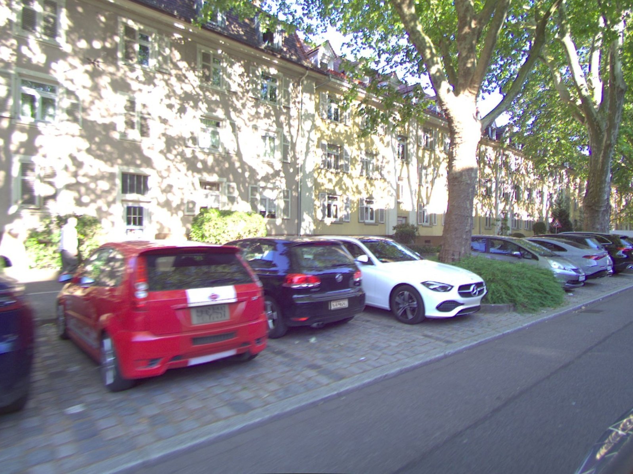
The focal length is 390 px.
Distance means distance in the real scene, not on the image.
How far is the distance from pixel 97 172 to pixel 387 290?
1283 centimetres

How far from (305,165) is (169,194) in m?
7.93

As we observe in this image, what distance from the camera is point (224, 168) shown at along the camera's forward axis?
60.7 ft

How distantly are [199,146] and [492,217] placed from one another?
29859 millimetres

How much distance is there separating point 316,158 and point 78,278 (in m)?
18.6

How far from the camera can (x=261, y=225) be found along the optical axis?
20.0m

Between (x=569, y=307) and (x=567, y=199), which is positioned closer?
(x=569, y=307)

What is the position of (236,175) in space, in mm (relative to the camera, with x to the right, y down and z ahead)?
(-3908, -2852, 18954)

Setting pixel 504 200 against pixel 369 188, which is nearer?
pixel 369 188

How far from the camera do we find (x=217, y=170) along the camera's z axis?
18254 millimetres

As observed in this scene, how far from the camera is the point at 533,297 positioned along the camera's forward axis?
8.47m

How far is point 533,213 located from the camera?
44910mm

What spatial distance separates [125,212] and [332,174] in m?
12.1

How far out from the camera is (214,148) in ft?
60.2

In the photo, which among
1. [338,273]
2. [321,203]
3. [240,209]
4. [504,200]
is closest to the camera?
[338,273]

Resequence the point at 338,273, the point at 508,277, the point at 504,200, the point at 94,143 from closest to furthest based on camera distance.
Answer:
the point at 338,273 < the point at 508,277 < the point at 94,143 < the point at 504,200

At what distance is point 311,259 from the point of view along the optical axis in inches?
233

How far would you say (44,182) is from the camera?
13.7 m

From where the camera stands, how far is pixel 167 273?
146 inches

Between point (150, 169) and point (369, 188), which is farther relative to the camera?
point (369, 188)

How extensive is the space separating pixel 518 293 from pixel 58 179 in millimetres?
15011

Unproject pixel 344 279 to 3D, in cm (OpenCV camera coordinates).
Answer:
(42, 62, 589)

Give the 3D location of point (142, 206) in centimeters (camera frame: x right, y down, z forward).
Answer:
(-730, -123, 1621)
